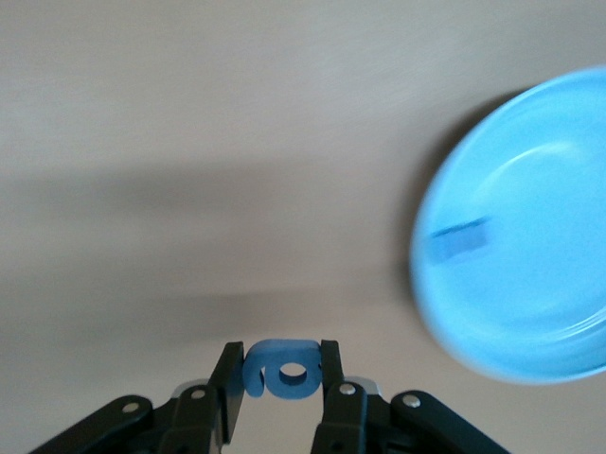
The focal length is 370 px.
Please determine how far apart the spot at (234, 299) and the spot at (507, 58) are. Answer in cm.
~22.6cm
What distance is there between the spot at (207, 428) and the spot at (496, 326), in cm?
~22.5cm
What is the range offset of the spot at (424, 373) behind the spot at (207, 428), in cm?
~17.5cm
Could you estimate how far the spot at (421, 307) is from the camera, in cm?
~25.3cm
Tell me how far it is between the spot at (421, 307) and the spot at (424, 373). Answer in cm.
~5.4cm
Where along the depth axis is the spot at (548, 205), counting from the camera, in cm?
~23.7cm
